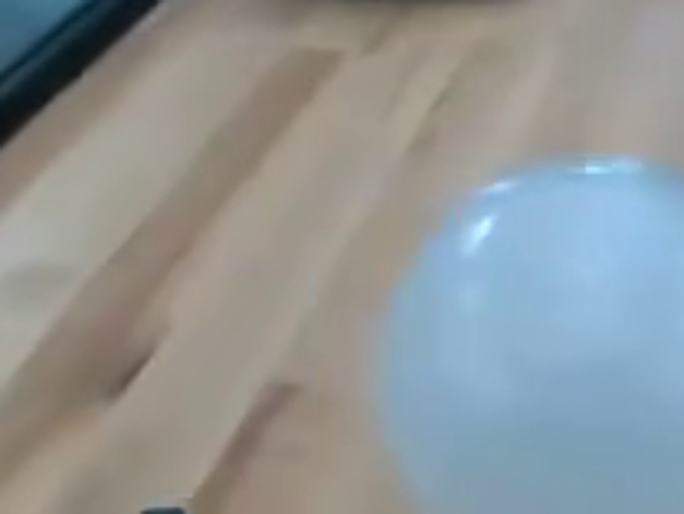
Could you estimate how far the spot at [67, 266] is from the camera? The spot at [67, 266] sits 0.412 m from the camera.
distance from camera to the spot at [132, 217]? From where the picture was taken, the spot at [132, 217] is about 0.435 m away.
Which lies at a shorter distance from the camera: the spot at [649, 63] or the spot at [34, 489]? Looking at the spot at [649, 63] and the spot at [34, 489], the camera sits closer to the spot at [34, 489].
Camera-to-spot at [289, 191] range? The spot at [289, 191] lies at roughly 0.440 m from the camera.
